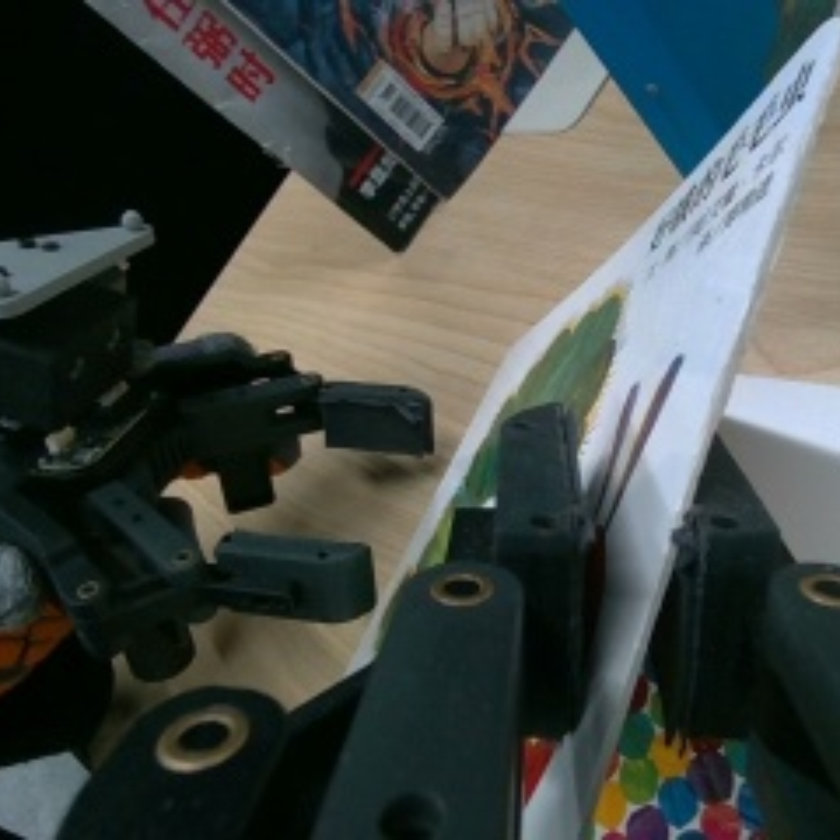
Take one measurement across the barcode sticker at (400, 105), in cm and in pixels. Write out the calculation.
Actual span ≈ 3.8 cm
Edges: (370, 75), (432, 136)
Apparent span = √((432 − 370)² + (136 − 75)²) = 87 px
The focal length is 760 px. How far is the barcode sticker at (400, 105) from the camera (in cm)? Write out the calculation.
Distance = focal length × actual span / apparent span = 760 × 3.8 / 87 = 33.2 cm
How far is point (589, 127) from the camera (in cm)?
32.3
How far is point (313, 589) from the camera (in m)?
0.192
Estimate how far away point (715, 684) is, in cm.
7.9
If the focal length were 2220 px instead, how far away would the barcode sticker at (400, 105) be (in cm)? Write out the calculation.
Distance = focal length × actual span / apparent span = 2220 × 3.8 / 87 = 97.0 cm
